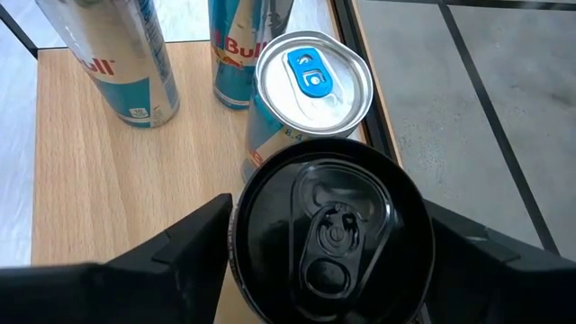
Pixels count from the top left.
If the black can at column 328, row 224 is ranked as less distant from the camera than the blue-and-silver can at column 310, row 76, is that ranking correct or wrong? correct
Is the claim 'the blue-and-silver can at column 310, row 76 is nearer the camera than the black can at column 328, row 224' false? yes
